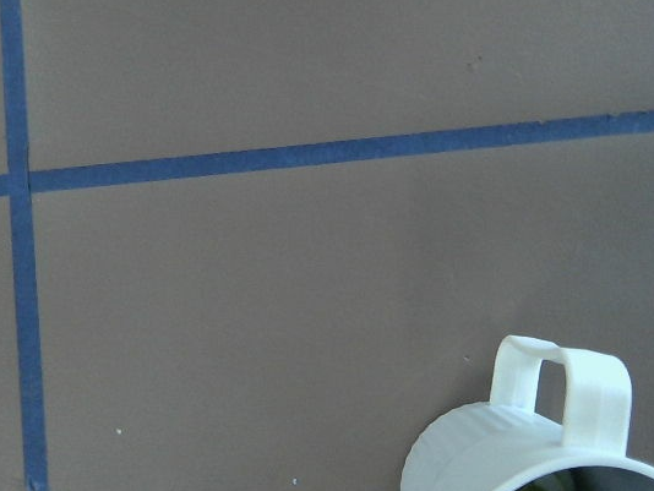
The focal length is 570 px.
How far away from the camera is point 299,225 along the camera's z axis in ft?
0.835

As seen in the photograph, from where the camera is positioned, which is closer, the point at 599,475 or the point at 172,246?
the point at 599,475

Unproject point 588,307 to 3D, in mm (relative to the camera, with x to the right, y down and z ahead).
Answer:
(116, 28, 251)

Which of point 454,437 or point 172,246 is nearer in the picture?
point 454,437

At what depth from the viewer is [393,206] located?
0.255 meters

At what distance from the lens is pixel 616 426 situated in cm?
18.2

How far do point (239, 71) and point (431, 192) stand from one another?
103mm

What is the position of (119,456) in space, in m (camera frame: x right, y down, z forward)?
(-0.090, 0.092, 0.245)

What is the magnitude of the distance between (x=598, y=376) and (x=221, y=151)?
177 millimetres

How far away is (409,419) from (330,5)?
190 millimetres

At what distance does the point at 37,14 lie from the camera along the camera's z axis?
263mm

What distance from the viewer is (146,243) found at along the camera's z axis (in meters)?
0.253

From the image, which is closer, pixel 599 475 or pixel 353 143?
pixel 599 475

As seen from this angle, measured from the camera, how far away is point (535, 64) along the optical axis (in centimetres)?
26.2

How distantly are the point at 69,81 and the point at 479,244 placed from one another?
7.84 inches

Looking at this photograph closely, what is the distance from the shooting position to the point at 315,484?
0.244 m

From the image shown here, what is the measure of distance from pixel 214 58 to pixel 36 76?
82mm

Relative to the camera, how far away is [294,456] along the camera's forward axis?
245 millimetres

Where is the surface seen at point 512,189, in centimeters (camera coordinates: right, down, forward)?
(8.3, -2.5, 25.6)

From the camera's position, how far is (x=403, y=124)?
0.850ft

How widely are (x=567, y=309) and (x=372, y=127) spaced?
4.66 inches
